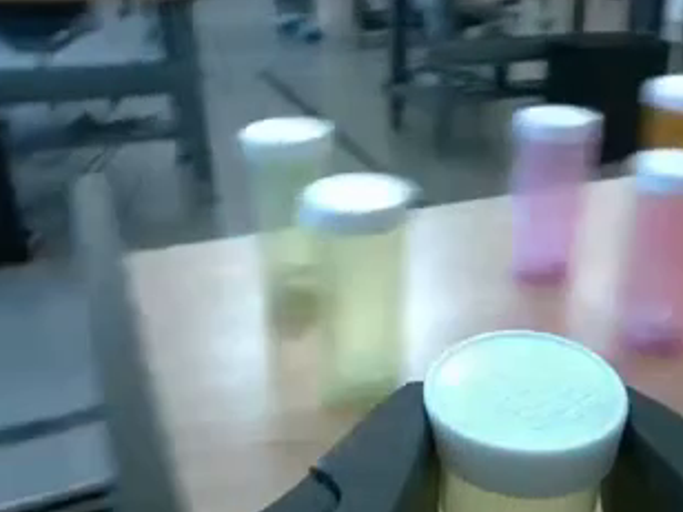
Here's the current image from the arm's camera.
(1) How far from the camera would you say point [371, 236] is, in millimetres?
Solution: The depth is 183 millimetres.
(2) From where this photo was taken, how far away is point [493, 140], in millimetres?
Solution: Close to 3542 millimetres.
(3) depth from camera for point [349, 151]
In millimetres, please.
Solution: About 3413 millimetres.
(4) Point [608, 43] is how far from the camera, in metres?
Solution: Maybe 3.033 metres.
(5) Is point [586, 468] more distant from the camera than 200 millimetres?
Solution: no
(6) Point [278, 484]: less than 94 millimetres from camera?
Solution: no
